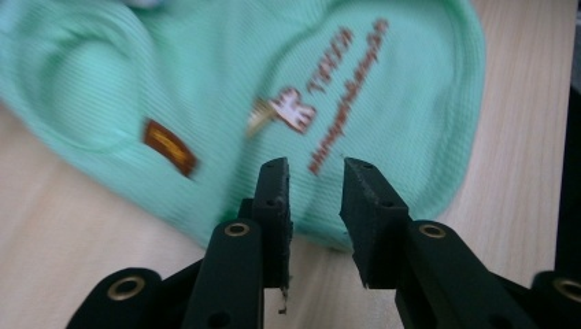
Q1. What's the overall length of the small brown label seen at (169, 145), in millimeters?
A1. Approx. 29 mm.

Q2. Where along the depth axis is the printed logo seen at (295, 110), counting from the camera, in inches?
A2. Approx. 6.0 in.

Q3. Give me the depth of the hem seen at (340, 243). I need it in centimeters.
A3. Approx. 12.2 cm.

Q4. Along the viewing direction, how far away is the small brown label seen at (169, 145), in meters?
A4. Approx. 0.133 m.

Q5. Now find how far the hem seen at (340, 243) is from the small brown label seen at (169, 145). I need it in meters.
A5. Approx. 0.086 m.

